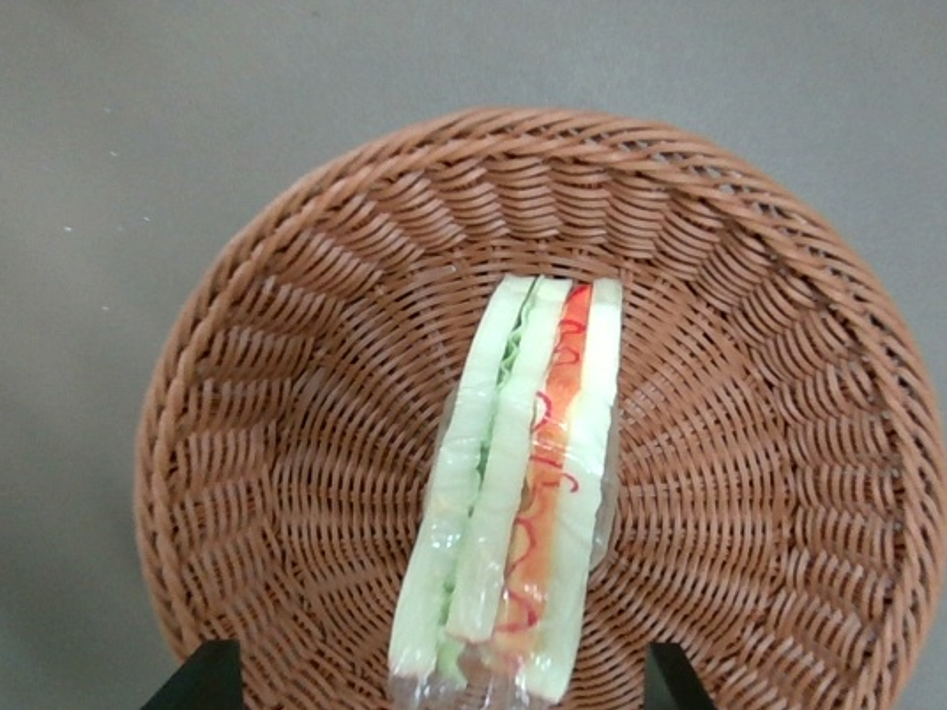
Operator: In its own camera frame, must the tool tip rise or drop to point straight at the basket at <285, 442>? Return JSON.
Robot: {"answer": "up"}
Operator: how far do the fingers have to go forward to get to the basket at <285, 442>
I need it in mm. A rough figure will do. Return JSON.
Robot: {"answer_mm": 136}
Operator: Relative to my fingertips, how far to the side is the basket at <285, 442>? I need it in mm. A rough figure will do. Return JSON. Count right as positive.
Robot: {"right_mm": -79}
